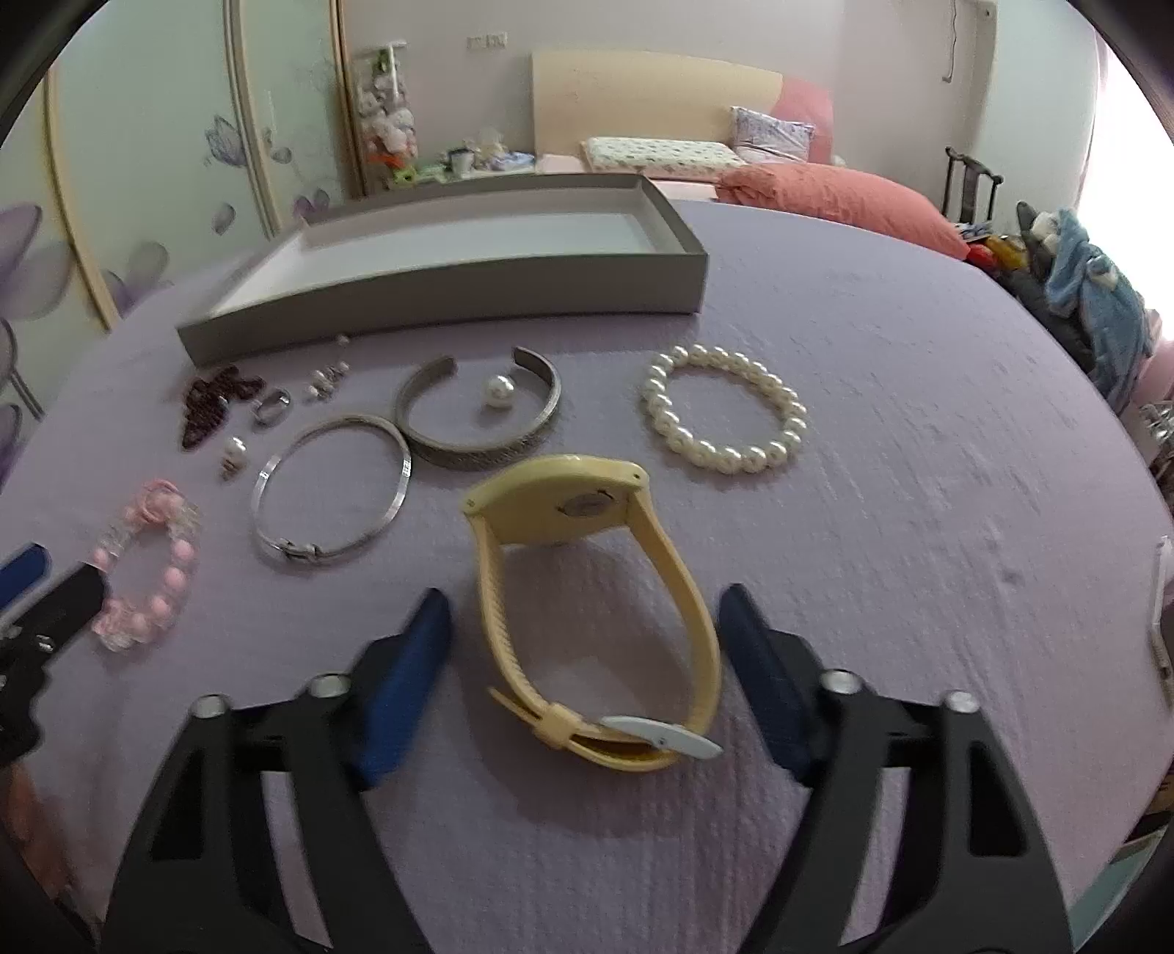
Question: Would it be wrong to say the part of the lilac cloth seen at (963, 525) is in the left half of the picture?
Answer: Yes.

Question: Which half of the picture would contain the part of the lilac cloth seen at (963, 525), right or left, after a flip that keeps the left and right edges where they are?
Answer: Right.

